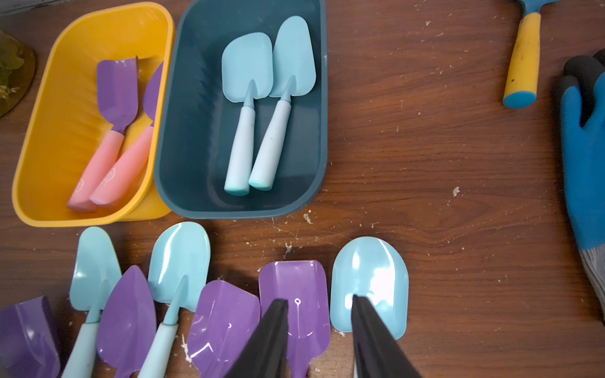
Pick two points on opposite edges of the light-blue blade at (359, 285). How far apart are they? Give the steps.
Physical span ≈ 7.3 cm
Endpoints: (331, 284), (408, 289)
Span in the image = √((408 - 331)² + (289 - 284)²) = 77 px
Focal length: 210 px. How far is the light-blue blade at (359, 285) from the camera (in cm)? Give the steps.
Distance from the camera = focal length × physical span / span in the image = 210 × 7.3 / 77 = 19.9 cm
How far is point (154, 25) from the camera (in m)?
0.266
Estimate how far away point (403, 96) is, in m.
0.260
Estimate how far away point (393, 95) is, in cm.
26.2
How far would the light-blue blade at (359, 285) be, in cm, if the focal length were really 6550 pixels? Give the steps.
Distance from the camera = focal length × physical span / span in the image = 6550 × 7.3 / 77 = 621.0 cm
